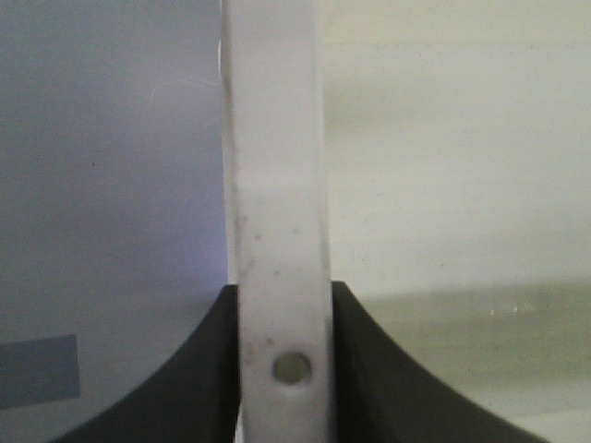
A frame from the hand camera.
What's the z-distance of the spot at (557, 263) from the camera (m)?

0.318 m.

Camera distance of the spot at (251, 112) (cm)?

8.3 cm.

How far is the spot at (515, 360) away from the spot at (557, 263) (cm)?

7.3 cm.

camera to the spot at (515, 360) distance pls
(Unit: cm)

30.8 cm.

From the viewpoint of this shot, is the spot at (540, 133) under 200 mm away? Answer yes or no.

No.

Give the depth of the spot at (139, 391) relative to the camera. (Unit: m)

0.072 m.

